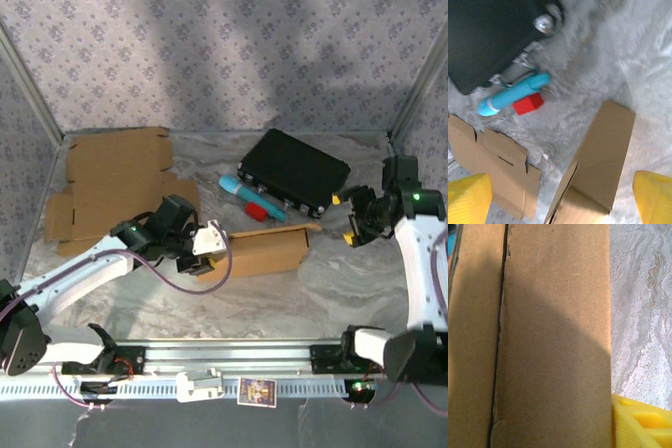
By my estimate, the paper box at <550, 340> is 0.074 m from the camera.
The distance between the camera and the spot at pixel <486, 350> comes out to 0.066 m.
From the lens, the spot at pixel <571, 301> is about 0.076 m away.
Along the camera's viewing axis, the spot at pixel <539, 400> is 0.072 m out.
